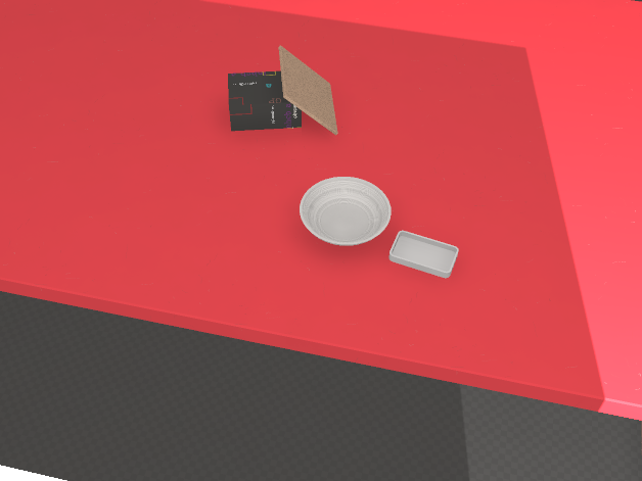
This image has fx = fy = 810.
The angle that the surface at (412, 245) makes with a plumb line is 89°.
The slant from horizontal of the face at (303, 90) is 45°.
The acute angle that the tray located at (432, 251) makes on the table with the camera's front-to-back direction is 69°.
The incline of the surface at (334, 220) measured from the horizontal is 0°.
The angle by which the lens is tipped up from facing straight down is 40°.
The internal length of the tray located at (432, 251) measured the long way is 73 mm.
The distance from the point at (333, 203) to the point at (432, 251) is 143 mm.
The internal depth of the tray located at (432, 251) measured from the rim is 8 mm.
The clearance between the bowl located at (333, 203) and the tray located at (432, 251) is 19 mm.
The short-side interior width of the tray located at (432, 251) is 40 mm.
